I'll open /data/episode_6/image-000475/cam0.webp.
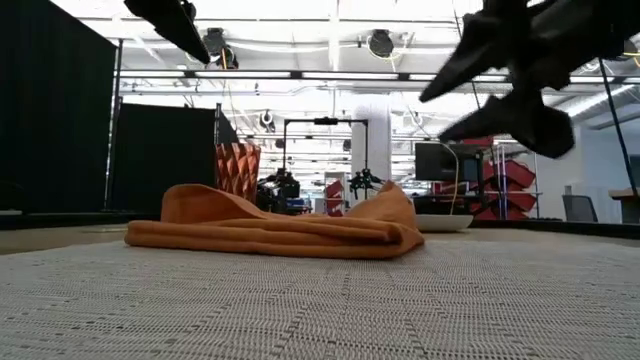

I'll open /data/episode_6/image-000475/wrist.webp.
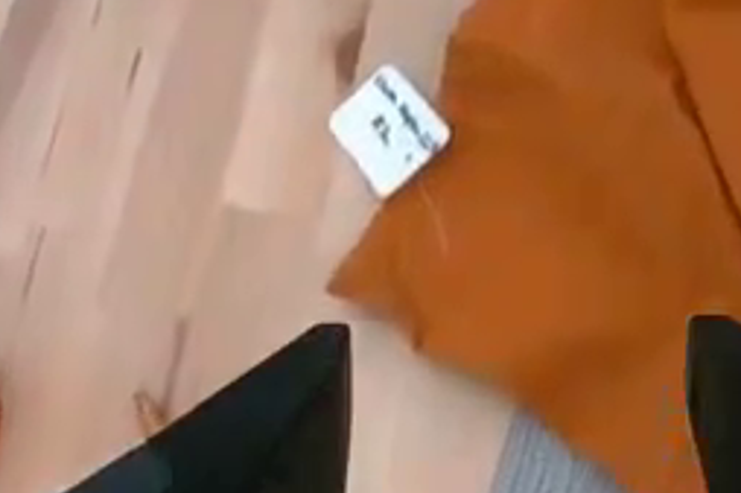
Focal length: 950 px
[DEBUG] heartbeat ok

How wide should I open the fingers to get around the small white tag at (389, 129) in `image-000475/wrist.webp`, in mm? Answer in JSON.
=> {"result_mm": 36}
